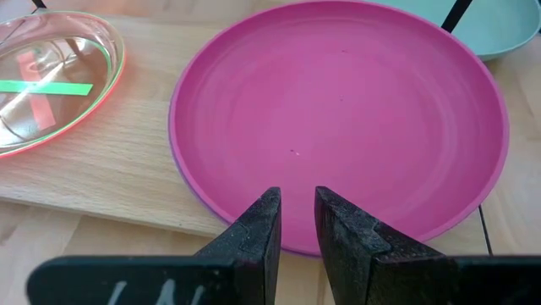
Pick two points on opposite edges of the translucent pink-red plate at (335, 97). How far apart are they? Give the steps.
Real span ≈ 19.1 cm
Opposite edges: (172, 146), (503, 103)
Span in pixels = √((503 - 172)² + (146 - 103)²) = 334 px
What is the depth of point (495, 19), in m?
0.307
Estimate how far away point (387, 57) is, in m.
0.203
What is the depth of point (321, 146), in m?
0.178
